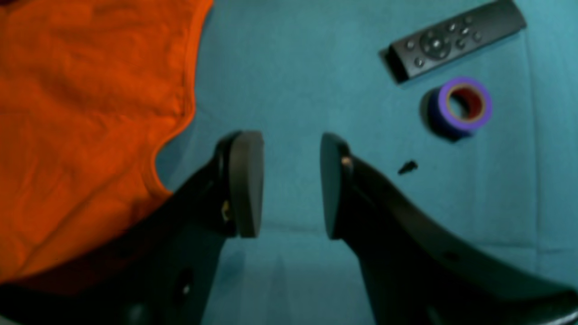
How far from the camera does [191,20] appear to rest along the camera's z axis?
0.22 metres

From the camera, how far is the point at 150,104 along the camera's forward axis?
0.21 meters

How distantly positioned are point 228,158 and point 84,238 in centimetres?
17.9

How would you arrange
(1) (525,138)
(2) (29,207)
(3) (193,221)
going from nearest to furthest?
1. (3) (193,221)
2. (2) (29,207)
3. (1) (525,138)

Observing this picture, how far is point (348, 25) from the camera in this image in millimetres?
241

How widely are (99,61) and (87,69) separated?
0.039ft

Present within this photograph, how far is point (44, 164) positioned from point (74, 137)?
0.03 metres

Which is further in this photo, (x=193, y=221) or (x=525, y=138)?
(x=525, y=138)

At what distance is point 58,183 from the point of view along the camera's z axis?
193 millimetres

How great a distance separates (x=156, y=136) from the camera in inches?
8.21

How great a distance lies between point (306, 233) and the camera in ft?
0.69

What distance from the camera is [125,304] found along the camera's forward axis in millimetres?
46

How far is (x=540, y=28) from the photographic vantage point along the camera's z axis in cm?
26.3

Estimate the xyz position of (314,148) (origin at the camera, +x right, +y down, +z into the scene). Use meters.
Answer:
(0.022, -0.013, 0.222)

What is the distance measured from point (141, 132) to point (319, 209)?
16.5cm

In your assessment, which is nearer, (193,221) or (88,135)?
(193,221)

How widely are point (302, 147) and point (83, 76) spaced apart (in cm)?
19.7

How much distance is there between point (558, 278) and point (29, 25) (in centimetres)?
52.7

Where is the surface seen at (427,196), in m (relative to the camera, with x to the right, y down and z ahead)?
(0.126, 0.030, 0.225)

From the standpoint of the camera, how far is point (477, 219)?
22.6cm

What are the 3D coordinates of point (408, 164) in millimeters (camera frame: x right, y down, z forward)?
(109, 1, 227)

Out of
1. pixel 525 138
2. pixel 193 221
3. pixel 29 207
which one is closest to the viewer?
pixel 193 221
